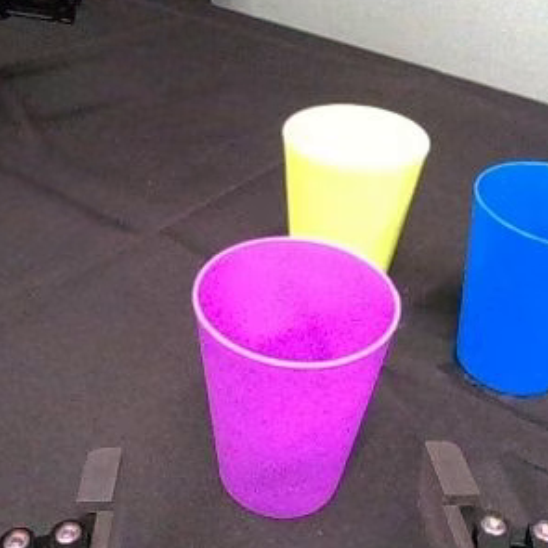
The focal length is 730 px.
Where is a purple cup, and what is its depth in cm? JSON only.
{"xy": [292, 370], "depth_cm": 19.8}
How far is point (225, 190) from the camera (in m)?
0.440
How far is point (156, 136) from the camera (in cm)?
49.9
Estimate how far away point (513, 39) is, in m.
0.824
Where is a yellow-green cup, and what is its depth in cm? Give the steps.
Location: (357, 182)
Edges: (282, 155), (413, 199)
Size in the image = √((413 − 282)² + (199 − 155)²) = 138 px
True size ≈ 5.9 cm
Depth = focal length × true size / size in the image = 730 × 5.9 / 138 = 31.2 cm
